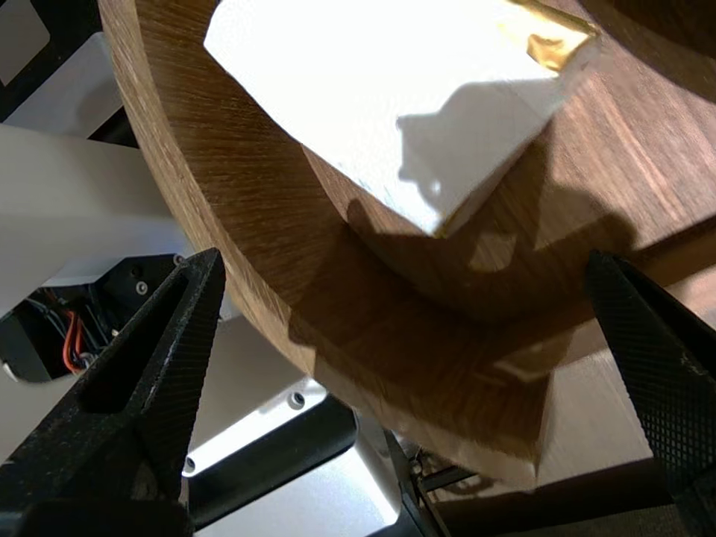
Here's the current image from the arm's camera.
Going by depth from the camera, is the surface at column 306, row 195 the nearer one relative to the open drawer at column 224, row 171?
no
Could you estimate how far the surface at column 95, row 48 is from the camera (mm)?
338 millimeters
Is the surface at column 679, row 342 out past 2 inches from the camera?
yes
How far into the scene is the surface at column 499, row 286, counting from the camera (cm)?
26.6 centimeters
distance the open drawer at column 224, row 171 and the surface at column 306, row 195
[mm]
61 millimeters
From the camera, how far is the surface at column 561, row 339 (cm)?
19.4 centimeters
